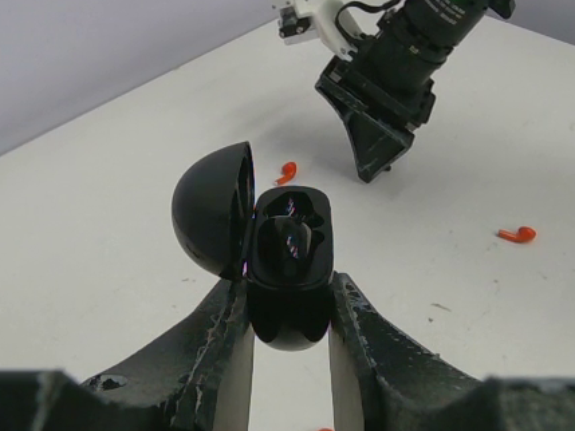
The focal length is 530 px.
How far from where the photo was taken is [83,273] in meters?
0.466

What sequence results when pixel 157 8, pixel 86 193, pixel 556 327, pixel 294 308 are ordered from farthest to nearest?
pixel 157 8
pixel 86 193
pixel 556 327
pixel 294 308

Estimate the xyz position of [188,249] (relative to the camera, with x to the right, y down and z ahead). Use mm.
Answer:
(-23, 8, 122)

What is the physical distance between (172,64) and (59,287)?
378 millimetres

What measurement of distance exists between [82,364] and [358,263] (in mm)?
241

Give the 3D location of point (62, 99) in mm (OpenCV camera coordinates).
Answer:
(-270, -139, 630)

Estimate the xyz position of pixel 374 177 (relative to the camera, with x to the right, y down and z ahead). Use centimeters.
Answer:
(8.7, -3.8, 52.4)

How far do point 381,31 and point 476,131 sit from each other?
0.214m

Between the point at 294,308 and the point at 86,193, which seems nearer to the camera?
the point at 294,308

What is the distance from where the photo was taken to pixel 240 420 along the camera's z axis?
0.114 m

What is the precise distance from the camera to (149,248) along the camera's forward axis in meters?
0.485

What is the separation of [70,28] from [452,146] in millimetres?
448

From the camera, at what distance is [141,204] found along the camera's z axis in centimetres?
52.5

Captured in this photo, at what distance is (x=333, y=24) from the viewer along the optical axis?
1.494 ft

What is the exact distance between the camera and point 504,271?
45.3 cm

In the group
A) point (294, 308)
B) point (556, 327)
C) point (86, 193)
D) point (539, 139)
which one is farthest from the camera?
point (539, 139)

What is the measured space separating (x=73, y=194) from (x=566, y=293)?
1.549ft

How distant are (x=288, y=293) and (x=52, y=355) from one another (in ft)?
1.174

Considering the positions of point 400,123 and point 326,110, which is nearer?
point 400,123

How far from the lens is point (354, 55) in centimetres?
45.5

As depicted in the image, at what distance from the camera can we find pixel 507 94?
2.093 ft

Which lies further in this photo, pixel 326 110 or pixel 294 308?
pixel 326 110

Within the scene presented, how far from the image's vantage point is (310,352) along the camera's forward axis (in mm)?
405
